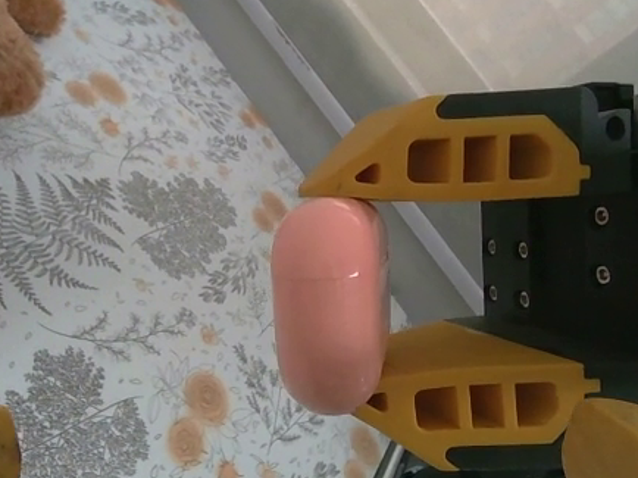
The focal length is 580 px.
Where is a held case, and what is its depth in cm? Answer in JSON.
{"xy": [328, 305], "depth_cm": 10.6}
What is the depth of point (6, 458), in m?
0.09
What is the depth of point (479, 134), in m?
0.14
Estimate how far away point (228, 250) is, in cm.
53.6
